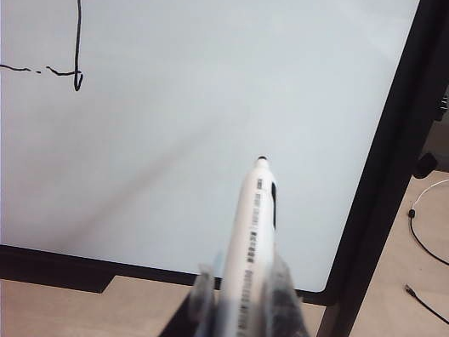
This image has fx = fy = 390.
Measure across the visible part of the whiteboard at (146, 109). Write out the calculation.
Physical size ≈ 30.7 cm
Endpoints: (6, 109), (382, 110)
Size in pixels = √((382 − 6)² + (110 − 109)²) = 376 px
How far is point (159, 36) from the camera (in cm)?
29.0
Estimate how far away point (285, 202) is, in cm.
35.1
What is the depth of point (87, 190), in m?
0.351
